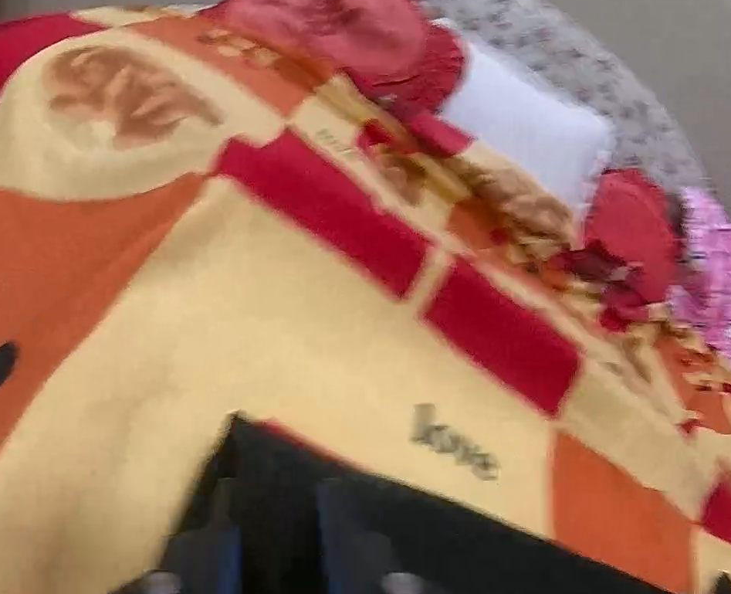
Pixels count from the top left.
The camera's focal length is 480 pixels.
What's the z-distance of pixel (188, 238) from the camera?
[1] 43.9 inches [2] 25.3 inches [3] 14.6 inches [4] 8.4 inches

4

What's the z-distance of pixel (33, 388) from the camera?
[1] 3.8 inches [2] 5.5 inches

2

What's the z-distance of pixel (4, 463) from the camera?
[1] 46.7 inches [2] 21.3 inches [3] 9.7 inches [4] 4.4 inches

4

What's the z-distance of pixel (180, 106) from the camera?
[1] 8.4 inches [2] 4.9 inches [3] 14.5 inches [4] 25.2 inches

3

